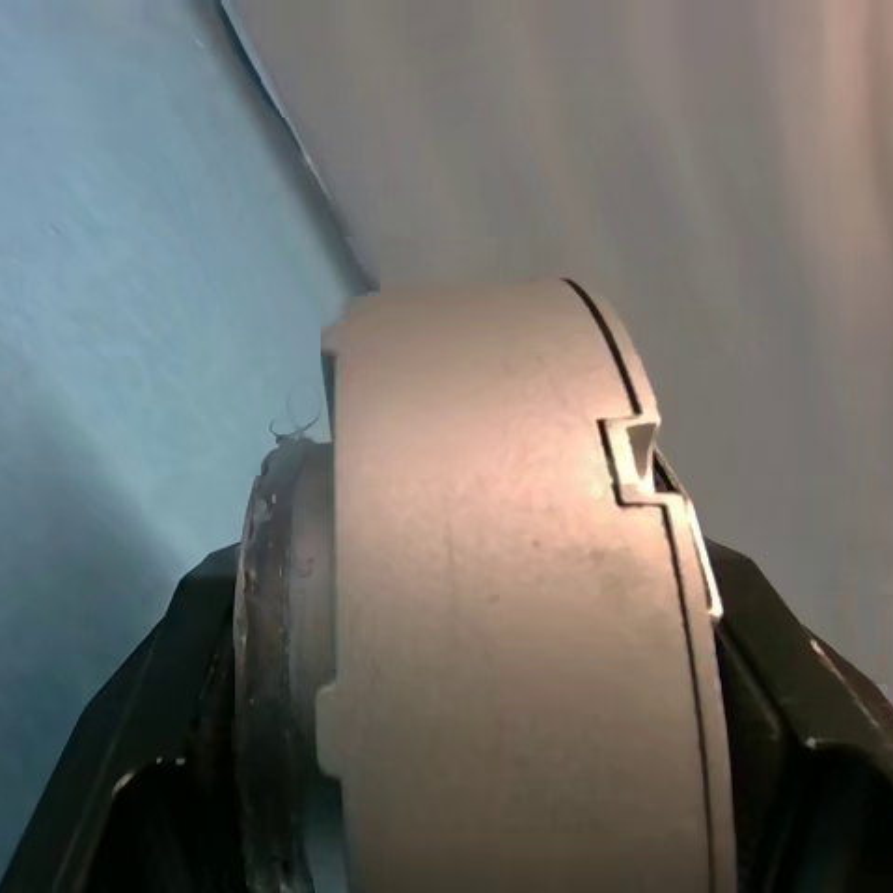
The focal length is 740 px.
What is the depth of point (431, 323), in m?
0.078
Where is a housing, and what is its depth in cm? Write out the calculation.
Position in the image: (511, 614)
Endpoints: (336, 608), (703, 580)
Apparent size = √((703 − 336)² + (608 − 580)²) = 368 px
Actual size ≈ 3.2 cm
Depth = focal length × actual size / apparent size = 740 × 3.2 / 368 = 6.4 cm
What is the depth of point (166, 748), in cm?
6.2
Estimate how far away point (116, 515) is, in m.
0.166
